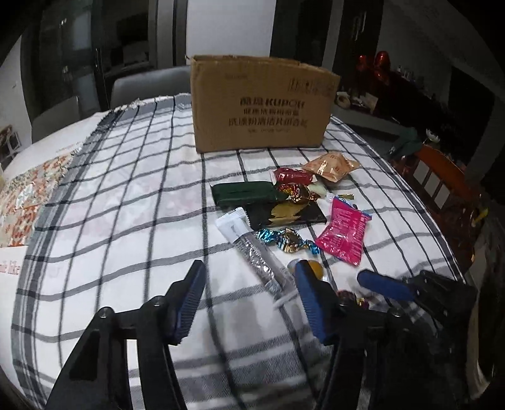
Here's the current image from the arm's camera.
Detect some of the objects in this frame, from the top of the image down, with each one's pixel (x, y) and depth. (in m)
- red balloon: [383, 76], 1.550 m
- gray chair: [174, 81], 0.555 m
- brown cardboard box: [238, 102], 0.242 m
- orange snack packet: [333, 166], 0.255 m
- red wrapped candy: [282, 175], 0.249 m
- dark green wrapped snack: [230, 194], 0.215 m
- black flat packet: [260, 216], 0.210 m
- pink snack packet: [342, 238], 0.190 m
- blue wrapped candy: [288, 240], 0.185 m
- yellow round candy: [317, 269], 0.167 m
- clear plastic wrapped stick: [276, 278], 0.162 m

